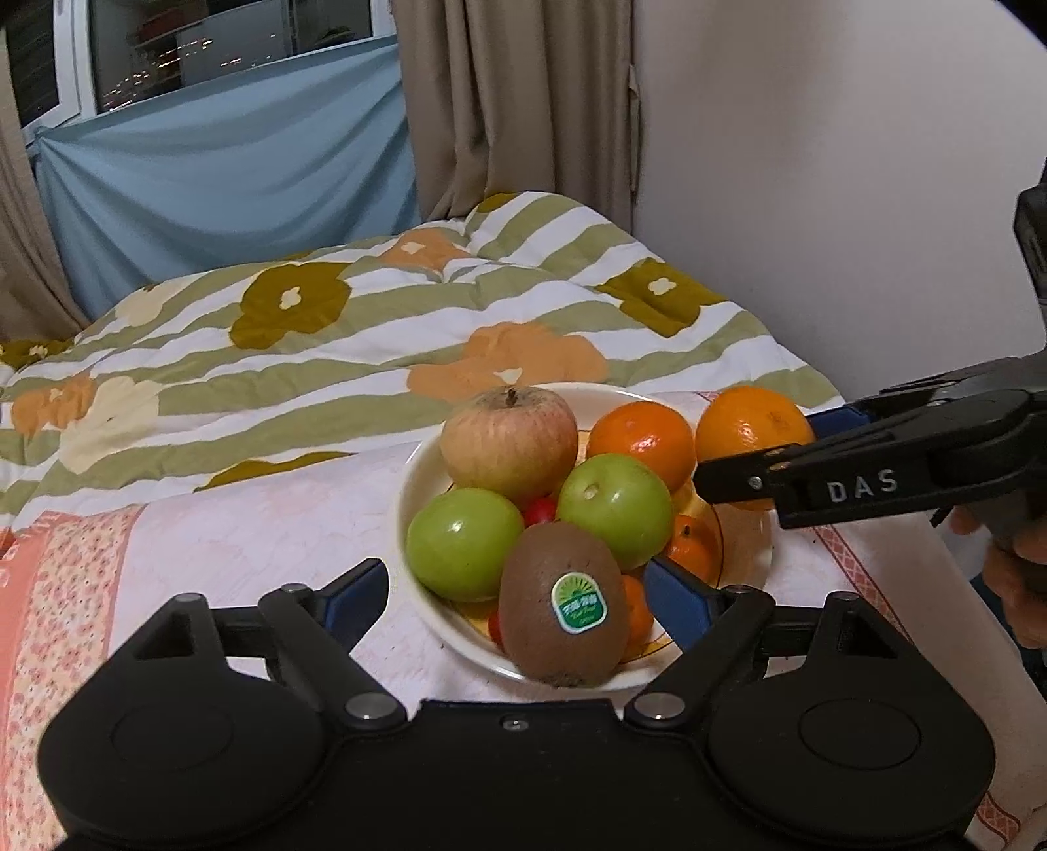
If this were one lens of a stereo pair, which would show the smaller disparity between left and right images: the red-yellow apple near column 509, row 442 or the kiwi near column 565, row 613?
The red-yellow apple.
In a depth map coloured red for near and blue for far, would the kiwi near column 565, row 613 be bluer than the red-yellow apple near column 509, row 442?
No.
